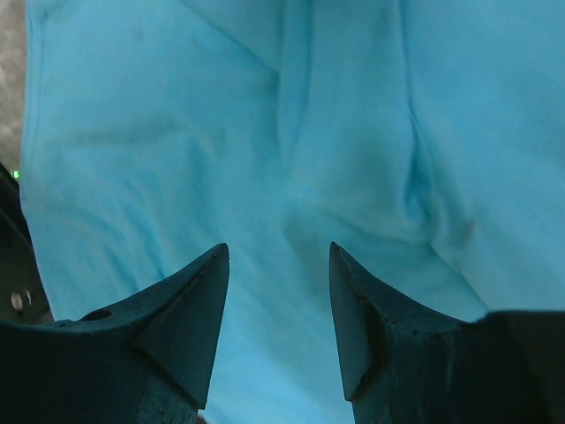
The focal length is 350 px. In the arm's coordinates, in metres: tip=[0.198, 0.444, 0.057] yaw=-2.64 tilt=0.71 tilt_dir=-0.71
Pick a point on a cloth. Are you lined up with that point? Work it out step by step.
Cloth: pixel (275, 128)
Spot straight below the gripper: (303, 228)
Offset right in the image ≈ -0.015 m
Offset up in the image ≈ 0.052 m
Image right, in the arm's axes = (cos(yaw), sin(yaw)) = (cos(-2.64), sin(-2.64)) = (-0.877, -0.481)
Image up, in the arm's axes = (-sin(yaw), cos(yaw)) = (0.481, -0.877)
Move = offset right · image right + offset up · image up = -0.015 · (-0.877, -0.481) + 0.052 · (0.481, -0.877) = (0.038, -0.038) m
Goal = tip + move = (0.198, 0.444) + (0.038, -0.038) = (0.236, 0.406) m
Distance to move = √(0.038² + (-0.038)²) = 0.054 m
Lined up (within 0.02 m)? 0.054 ≥ 0.02, so no
